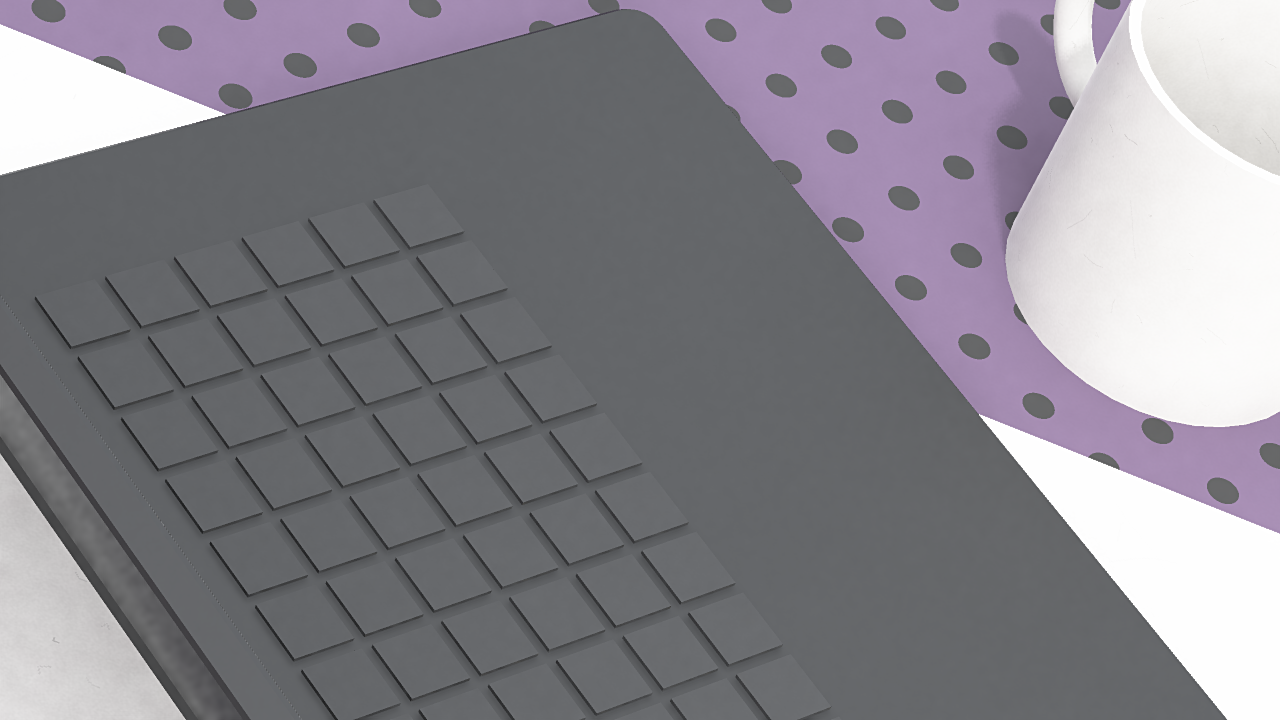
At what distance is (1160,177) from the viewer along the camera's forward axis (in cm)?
122.5

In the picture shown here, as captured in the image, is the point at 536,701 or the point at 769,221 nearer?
the point at 536,701

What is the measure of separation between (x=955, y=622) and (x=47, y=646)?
213mm

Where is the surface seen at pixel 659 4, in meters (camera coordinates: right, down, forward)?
(0.005, -0.091, 1.313)

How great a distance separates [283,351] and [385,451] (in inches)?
1.36

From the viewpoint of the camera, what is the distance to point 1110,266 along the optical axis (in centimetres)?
124.7

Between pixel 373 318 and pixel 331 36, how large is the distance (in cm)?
10.6

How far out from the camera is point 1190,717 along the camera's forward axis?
118.4cm

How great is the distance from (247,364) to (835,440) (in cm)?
14.3

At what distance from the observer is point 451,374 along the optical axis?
118.2 cm

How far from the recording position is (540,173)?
1.238 meters

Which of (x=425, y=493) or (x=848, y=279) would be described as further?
(x=848, y=279)

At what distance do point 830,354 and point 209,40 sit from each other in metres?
0.170

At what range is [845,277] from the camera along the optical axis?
1.247 metres

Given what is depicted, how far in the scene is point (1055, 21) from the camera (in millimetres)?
1310

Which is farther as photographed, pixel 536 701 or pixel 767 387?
pixel 767 387

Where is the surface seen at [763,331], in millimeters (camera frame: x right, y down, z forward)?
(29, -7, 1226)

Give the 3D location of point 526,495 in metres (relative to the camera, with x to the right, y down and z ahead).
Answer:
(-0.026, 0.031, 1.163)

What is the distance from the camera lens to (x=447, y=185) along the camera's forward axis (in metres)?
1.225

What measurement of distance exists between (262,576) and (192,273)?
0.089 metres

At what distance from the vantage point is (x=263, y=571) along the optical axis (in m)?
1.123
